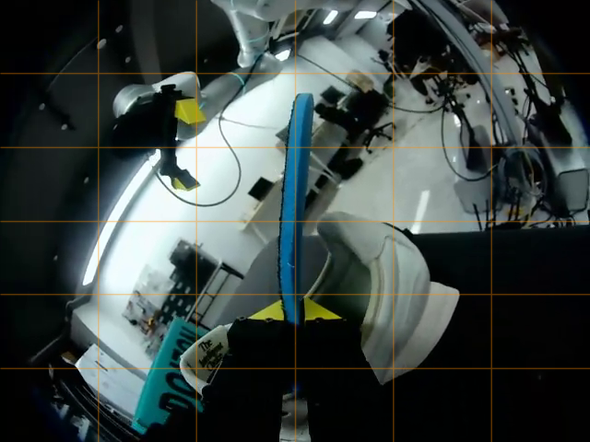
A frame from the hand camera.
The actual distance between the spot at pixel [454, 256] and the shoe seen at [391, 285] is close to 9.8 cm.
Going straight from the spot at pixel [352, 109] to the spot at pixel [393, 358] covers 355.5 cm.
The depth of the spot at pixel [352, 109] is 281.3 cm.
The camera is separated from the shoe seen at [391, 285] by 10.1 cm.
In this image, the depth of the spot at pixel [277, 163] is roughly 311.1 cm.
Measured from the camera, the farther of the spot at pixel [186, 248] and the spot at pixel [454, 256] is the spot at pixel [186, 248].
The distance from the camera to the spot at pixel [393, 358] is 9.2 cm.
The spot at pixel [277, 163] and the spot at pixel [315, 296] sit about 318.4 cm from each other.
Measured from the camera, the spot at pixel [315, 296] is 13.6 cm away.
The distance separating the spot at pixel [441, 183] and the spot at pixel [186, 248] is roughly 281.9 cm.
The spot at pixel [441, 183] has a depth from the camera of 111.2 cm.
